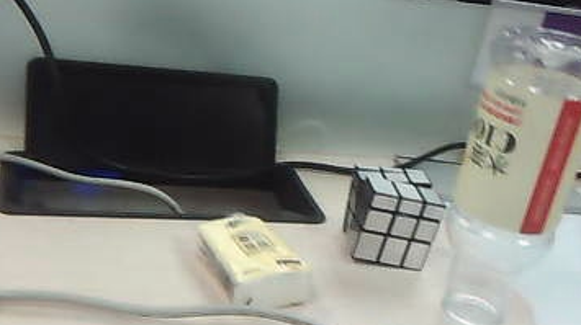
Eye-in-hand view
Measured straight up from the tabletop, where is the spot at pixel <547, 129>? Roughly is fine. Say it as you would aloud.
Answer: sixteen centimetres
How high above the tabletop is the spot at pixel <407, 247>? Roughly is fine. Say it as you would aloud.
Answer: two centimetres
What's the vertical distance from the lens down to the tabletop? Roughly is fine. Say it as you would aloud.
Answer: twenty-eight centimetres
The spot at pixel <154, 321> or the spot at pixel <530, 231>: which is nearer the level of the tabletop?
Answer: the spot at pixel <154, 321>
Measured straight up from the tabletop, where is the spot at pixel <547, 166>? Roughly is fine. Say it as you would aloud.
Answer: fourteen centimetres
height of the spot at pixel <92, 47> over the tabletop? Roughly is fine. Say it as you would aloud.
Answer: nine centimetres
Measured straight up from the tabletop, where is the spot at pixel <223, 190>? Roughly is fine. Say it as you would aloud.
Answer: zero centimetres
